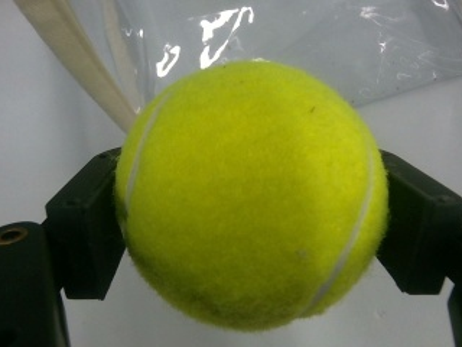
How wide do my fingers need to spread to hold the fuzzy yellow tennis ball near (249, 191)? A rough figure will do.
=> To grasp the fuzzy yellow tennis ball near (249, 191), the gripper must open about 7 centimeters.
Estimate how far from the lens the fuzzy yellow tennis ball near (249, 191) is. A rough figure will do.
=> Measured from the camera, the fuzzy yellow tennis ball near (249, 191) is 7 centimeters away.
